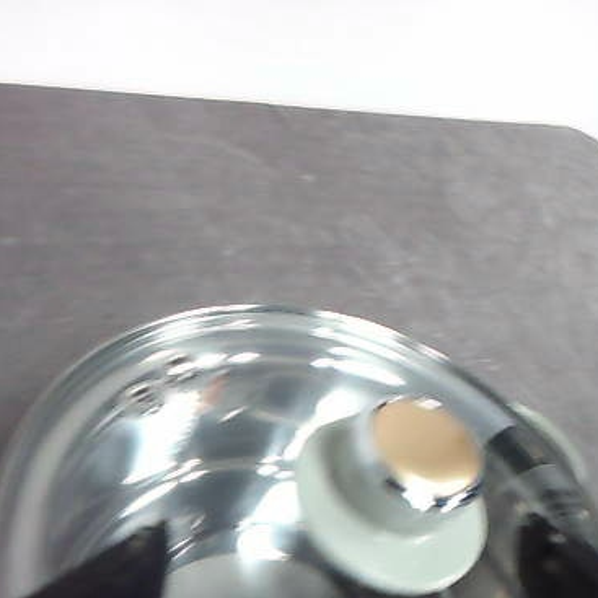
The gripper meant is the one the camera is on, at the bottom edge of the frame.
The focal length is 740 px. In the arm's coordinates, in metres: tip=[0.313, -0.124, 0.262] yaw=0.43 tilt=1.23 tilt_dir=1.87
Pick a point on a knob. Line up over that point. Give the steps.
Knob: at (404, 505)
Where the gripper would land: below the image
Error right in the image ≈ 0.038 m
Error up in the image ≈ 0.071 m
Image right, in the arm's axes = (cos(yaw), sin(yaw)) = (cos(0.43), sin(0.43)) = (0.909, 0.417)
Image up, in the arm's axes = (-sin(yaw), cos(yaw)) = (-0.417, 0.909)
Move = error right × image right + error up × image up = 0.038 × (0.909, 0.417) + 0.071 × (-0.417, 0.909) = (0.005, 0.080) m
New position = tip + move = (0.313, -0.124) + (0.005, 0.080) = (0.318, -0.044) m
Distance to move = √(0.005² + 0.080²) = 0.080 m
Already lined up (within 0.02 m)? 0.080 ≥ 0.02, so no
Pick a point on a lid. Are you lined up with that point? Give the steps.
Lid: at (253, 538)
Where the gripper would land: below the image
Error right in the image ≈ 0.017 m
Error up in the image ≈ 0.146 m
Image right, in the arm's axes = (cos(yaw), sin(yaw)) = (cos(0.43), sin(0.43)) = (0.909, 0.417)
Image up, in the arm's axes = (-sin(yaw), cos(yaw)) = (-0.417, 0.909)
Move = error right × image right + error up × image up = 0.017 × (0.909, 0.417) + 0.146 × (-0.417, 0.909) = (-0.045, 0.140) m
New position = tip + move = (0.313, -0.124) + (-0.045, 0.140) = (0.268, 0.016) m
Distance to move = √((-0.045)² + 0.140²) = 0.147 m
Lined up (within 0.02 m)? 0.147 ≥ 0.02, so no
